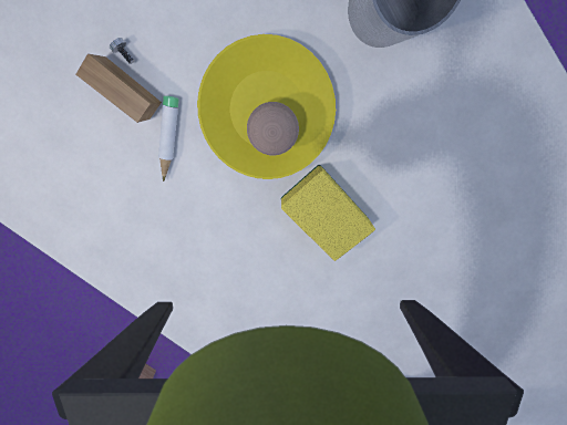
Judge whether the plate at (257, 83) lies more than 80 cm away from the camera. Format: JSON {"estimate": false}
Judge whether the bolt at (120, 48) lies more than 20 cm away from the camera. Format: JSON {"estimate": true}
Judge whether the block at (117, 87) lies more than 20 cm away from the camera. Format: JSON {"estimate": true}
